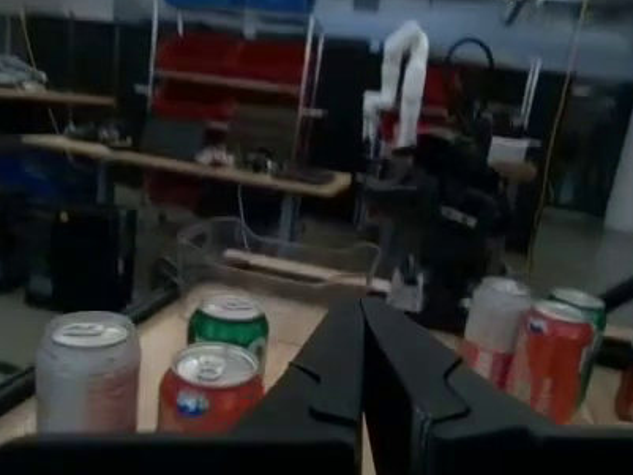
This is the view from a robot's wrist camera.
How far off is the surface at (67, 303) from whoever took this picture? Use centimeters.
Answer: 255.6 cm
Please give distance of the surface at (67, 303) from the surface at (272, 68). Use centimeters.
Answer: 197.9 cm
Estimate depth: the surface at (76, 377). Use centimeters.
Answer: 31.0 cm
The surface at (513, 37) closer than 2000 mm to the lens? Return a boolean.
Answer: False
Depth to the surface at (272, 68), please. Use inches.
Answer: 135.9 in
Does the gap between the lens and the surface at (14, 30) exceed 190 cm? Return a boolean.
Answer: True
